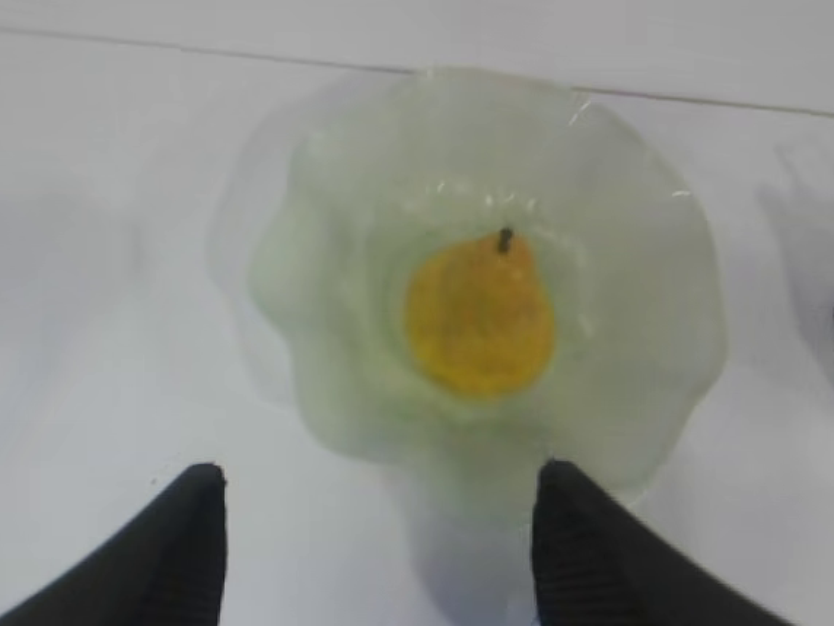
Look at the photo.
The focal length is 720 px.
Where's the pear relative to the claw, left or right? right
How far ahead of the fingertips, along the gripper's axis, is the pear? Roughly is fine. 0.18 metres
